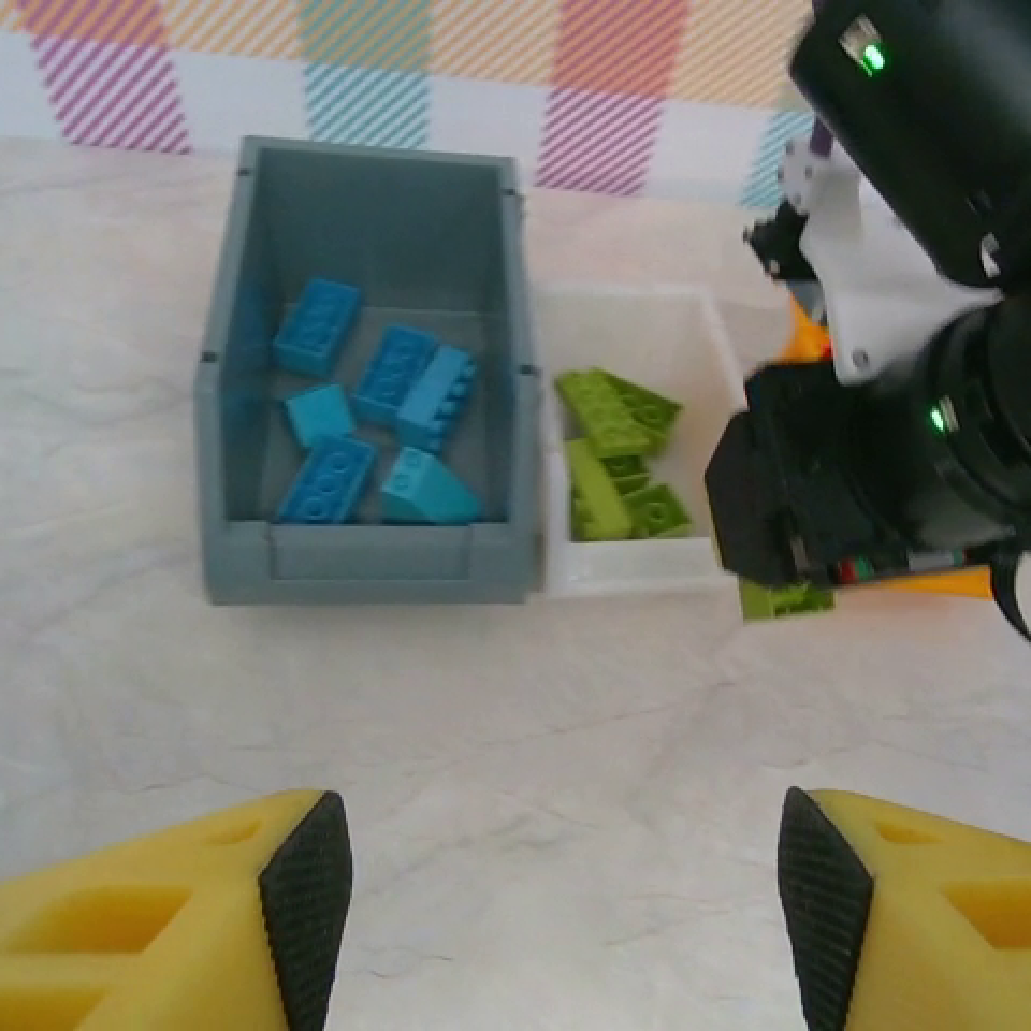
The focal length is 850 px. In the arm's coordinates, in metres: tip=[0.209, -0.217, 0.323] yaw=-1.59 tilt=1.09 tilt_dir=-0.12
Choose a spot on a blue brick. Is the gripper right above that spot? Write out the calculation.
Blue brick: at (336, 473)
Where the gripper would land: below the picture
Gap right in the picture ≈ -0.069 m
Gap up in the picture ≈ 0.264 m
Picture right, in the arm's axes = (cos(yaw), sin(yaw)) = (cos(-1.59), sin(-1.59)) = (-0.019, -1.000)
Picture up, in the arm's axes = (-sin(yaw), cos(yaw)) = (1.000, -0.019)
Move = gap right × picture right + gap up × picture up = -0.069 × (-0.019, -1.000) + 0.264 × (1.000, -0.019) = (0.265, 0.064) m
Target = tip + move = (0.209, -0.217) + (0.265, 0.064) = (0.474, -0.153) m
Length of the move = √(0.265² + 0.064²) = 0.273 m
Lined up (within 0.02 m)? 0.273 ≥ 0.02, so no
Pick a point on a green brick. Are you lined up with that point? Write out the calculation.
Green brick: at (606, 419)
Where the gripper would land: below the picture
Gap right in the picture ≈ 0.078 m
Gap up in the picture ≈ 0.308 m
Picture right, in the arm's axes = (cos(yaw), sin(yaw)) = (cos(-1.59), sin(-1.59)) = (-0.019, -1.000)
Picture up, in the arm's axes = (-sin(yaw), cos(yaw)) = (1.000, -0.019)
Move = gap right × picture right + gap up × picture up = 0.078 × (-0.019, -1.000) + 0.308 × (1.000, -0.019) = (0.307, -0.084) m
Target = tip + move = (0.209, -0.217) + (0.307, -0.084) = (0.516, -0.301) m
Length of the move = √(0.307² + (-0.084)²) = 0.318 m
Lined up (within 0.02 m)? 0.318 ≥ 0.02, so no
